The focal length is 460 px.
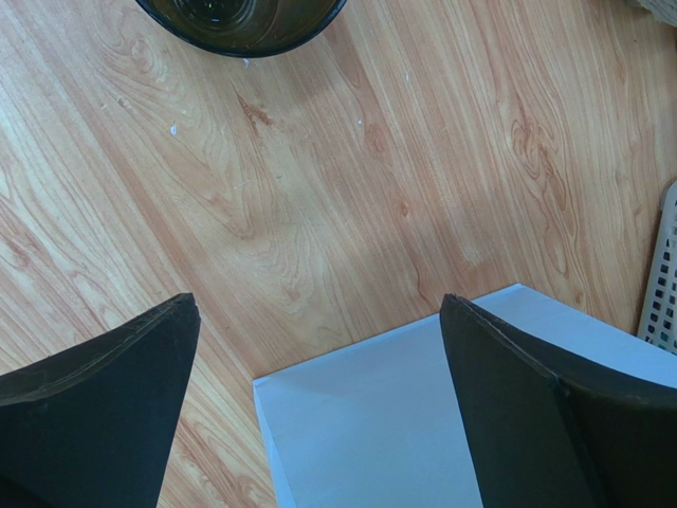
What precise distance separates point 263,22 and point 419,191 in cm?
13.8

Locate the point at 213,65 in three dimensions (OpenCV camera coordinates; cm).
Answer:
(-6.7, -10.1, 23.9)

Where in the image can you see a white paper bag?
(405,422)

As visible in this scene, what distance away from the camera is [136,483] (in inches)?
3.92

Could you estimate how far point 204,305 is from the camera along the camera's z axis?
27.2 cm

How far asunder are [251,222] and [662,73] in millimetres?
324

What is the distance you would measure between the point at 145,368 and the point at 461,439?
0.165 meters

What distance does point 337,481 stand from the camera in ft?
0.679

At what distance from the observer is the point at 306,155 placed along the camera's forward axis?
10.59 inches

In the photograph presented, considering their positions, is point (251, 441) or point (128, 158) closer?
point (128, 158)

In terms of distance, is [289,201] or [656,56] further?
[656,56]

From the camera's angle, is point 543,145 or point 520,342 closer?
point 520,342

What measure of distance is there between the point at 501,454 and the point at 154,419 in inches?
3.22

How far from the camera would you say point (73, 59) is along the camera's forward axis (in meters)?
0.216

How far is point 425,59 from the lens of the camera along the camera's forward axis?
10.96 inches

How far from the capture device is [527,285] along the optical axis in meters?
0.354

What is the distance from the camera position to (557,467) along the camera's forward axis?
78 millimetres

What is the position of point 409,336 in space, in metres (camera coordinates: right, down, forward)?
(0.048, 0.056, 0.312)
